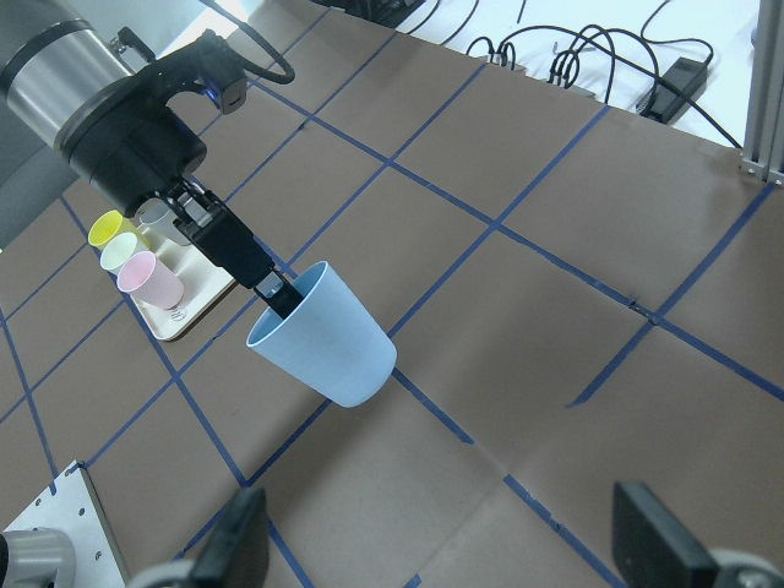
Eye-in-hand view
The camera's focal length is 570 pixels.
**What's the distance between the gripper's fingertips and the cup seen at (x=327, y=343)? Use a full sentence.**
Distance from the claw tips to the cup seen at (x=327, y=343) is estimated at 27 centimetres.

